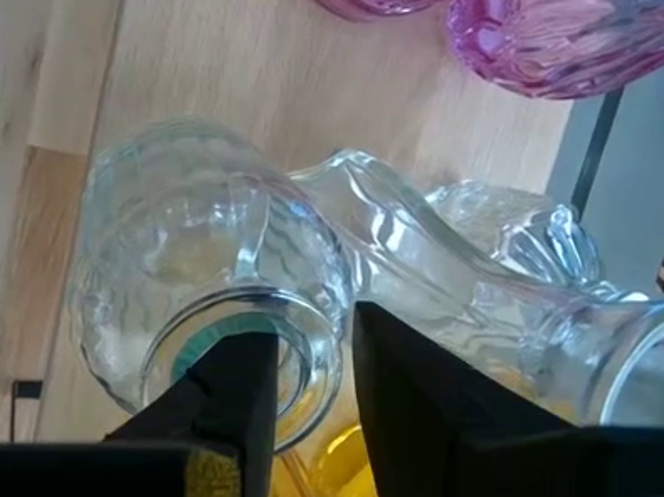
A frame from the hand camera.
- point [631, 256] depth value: 198.7 cm
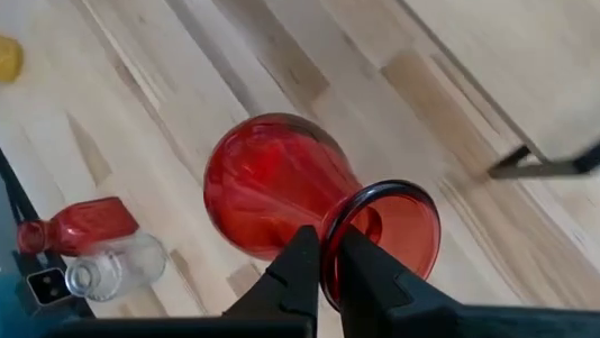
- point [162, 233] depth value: 42.3 cm
